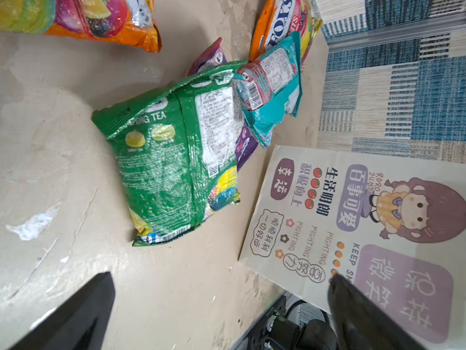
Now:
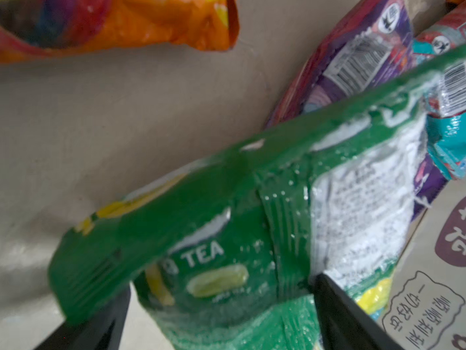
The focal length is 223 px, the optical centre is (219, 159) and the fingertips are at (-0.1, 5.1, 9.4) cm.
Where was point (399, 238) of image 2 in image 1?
[232, 141]
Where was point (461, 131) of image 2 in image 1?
[261, 118]
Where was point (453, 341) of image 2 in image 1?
[280, 239]
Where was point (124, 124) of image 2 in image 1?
[105, 81]
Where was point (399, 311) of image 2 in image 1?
[257, 235]
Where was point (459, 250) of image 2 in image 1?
[280, 191]
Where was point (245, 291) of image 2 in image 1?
[174, 141]
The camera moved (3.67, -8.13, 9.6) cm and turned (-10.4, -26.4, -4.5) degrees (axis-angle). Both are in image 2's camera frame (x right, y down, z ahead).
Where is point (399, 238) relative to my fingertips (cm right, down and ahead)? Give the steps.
Same point in image 1: (232, 141)
Lens distortion: small
Without the rotation = (232, 141) rotated by (10.4, 26.4, 4.5) degrees = (353, 98)
Disparity in y = 98 − 238 = -140 px
Pixels from centre = 98 − 159 = -61 px
Depth = (focal length × move down − pixels from centre × move ahead) ÷ disparity = (223 × (-8.13) − (-61) × 9.6) ÷ (-140) = (-1812.99 − (-585.6)) ÷ (-140) = -1227.39 ÷ (-140) = 8.8 cm
Right of the camera ≈ 7.2 cm
Down from the camera ≈ 2.9 cm
From the fingertips = (right, down, depth) − fingertips = (7.2, 2.9, 8.8) − (-0.1, 5.1, 9.4) = (7.3, -2.2, -0.6) cm
Would closing now pinch that exact spot? no
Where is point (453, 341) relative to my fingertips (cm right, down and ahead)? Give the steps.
Same point in image 1: (280, 239)
Lens distortion: small
Without the rotation = (280, 239) rotated by (10.4, 26.4, 4.5) degrees = (402, 220)
Disparity in y = 220 − 341 = -121 px
Pixels from centre = 220 − 159 = 61 px
Depth = (focal length × move down − pixels from centre × move ahead) ÷ disparity = (223 × (-8.13) − 61 × 9.6) ÷ (-121) = (-1812.99 − 585.6) ÷ (-121) = -2398.59 ÷ (-121) = 19.8 cm
Right of the camera ≈ 20.9 cm
Down from the camera ≈ 15.1 cm
From the fingertips = (right, down, depth) − fingertips = (20.9, 15.1, 19.8) − (-0.1, 5.1, 9.4) = (21.0, 10.0, 10.4) cm
Would closing now pinch that exact spot? no
